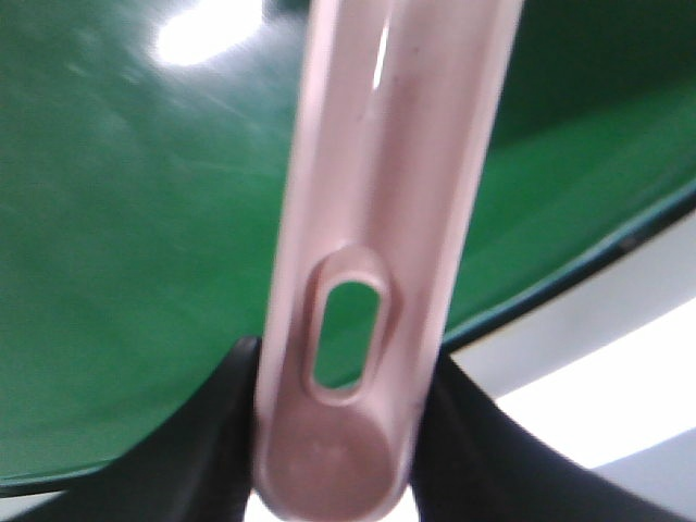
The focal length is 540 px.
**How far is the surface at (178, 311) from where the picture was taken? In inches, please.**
about 9.9 in

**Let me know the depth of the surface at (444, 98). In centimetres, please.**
about 10.0 cm

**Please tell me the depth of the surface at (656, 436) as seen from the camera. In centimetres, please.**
about 20.6 cm

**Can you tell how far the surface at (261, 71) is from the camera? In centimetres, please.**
about 18.2 cm

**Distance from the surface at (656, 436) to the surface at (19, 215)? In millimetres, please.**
about 270 mm

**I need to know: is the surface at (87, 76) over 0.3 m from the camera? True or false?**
false

